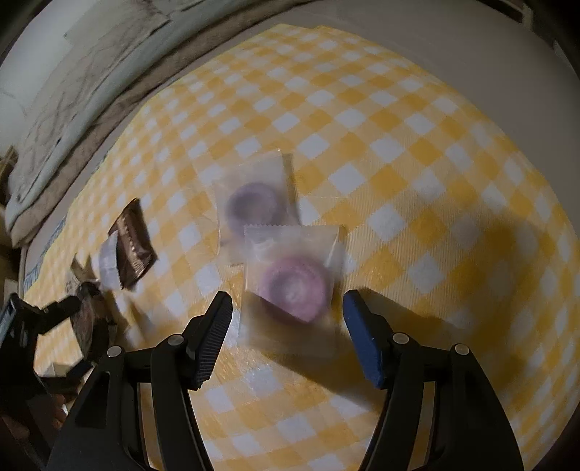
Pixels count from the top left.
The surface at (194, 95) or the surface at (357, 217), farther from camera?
the surface at (194, 95)
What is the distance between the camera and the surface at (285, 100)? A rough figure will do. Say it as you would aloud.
seventeen centimetres
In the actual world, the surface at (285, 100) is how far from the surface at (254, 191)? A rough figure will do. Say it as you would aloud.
ten centimetres
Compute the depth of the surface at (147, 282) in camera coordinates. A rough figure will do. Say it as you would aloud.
sixteen centimetres
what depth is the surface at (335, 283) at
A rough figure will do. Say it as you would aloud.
twelve centimetres
